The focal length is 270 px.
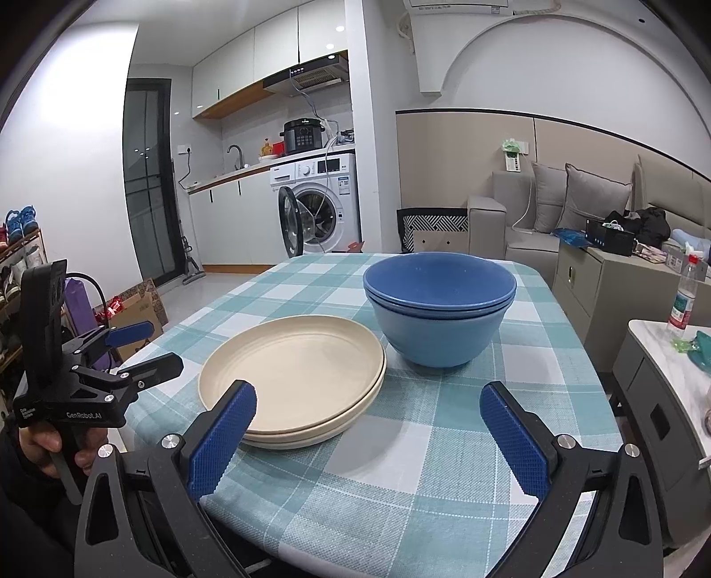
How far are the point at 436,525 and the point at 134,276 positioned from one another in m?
1.892

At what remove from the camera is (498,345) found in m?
0.319

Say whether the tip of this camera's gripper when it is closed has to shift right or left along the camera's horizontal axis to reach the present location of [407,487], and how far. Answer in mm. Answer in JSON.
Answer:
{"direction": "right", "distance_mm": 28}

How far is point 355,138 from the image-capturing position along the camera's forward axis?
1.347m

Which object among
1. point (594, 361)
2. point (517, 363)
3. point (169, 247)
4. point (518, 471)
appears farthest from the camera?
point (169, 247)

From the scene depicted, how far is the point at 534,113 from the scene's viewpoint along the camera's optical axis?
126.8 centimetres

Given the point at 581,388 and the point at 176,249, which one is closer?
the point at 581,388

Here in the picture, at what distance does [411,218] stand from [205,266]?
6.588 ft

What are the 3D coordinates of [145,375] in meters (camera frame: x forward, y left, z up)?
(0.133, 0.149, -0.045)

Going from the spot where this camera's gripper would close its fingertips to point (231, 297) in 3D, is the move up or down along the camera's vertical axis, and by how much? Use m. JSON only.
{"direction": "up", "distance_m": 0.061}

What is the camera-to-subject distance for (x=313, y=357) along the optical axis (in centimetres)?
30.3

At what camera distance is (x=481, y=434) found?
205 mm

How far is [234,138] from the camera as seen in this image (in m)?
2.158

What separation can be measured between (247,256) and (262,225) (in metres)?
0.350

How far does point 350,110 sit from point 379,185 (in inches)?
35.53

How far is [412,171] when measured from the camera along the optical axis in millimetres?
1799

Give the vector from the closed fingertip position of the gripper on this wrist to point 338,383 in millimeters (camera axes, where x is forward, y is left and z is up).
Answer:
(132, 31, -37)

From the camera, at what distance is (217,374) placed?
10.32 inches

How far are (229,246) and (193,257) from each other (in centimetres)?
53.7

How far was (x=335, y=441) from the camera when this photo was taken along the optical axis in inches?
8.44

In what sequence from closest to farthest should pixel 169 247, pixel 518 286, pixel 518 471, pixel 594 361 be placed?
pixel 518 471 → pixel 518 286 → pixel 594 361 → pixel 169 247

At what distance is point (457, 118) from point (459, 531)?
2092 mm

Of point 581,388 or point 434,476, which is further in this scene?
point 581,388

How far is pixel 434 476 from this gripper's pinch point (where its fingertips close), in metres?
0.114

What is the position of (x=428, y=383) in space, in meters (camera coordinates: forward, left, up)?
(0.274, -0.062, -0.079)

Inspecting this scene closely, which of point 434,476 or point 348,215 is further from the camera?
point 348,215

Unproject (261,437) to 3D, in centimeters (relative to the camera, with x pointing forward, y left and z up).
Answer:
(17.3, 7.9, -9.5)
